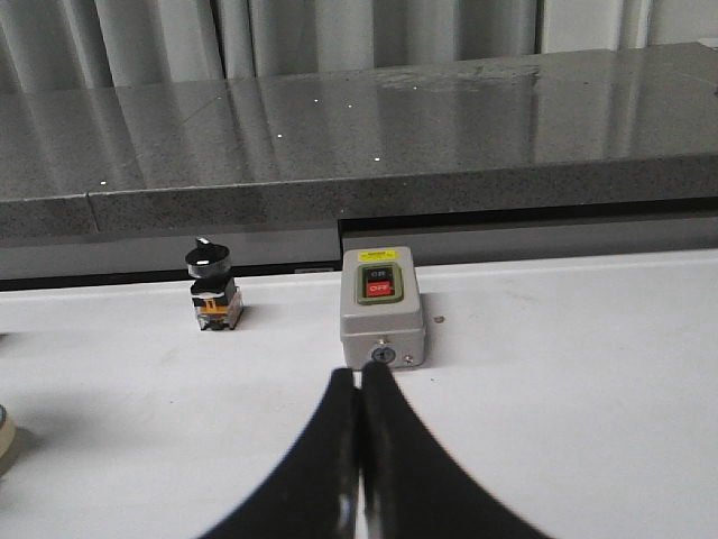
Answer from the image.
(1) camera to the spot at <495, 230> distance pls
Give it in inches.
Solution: Estimated at 19.3 in.
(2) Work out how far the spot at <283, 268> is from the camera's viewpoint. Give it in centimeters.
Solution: I'd say 52.0 cm.
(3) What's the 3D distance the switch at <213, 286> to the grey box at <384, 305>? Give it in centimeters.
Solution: My estimate is 14.3 cm.
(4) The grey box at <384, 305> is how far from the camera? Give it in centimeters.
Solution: Estimated at 37.1 cm.
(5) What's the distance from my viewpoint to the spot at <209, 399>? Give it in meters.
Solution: Roughly 0.376 m.
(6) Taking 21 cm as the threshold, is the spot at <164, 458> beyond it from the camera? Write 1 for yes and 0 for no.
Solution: 1
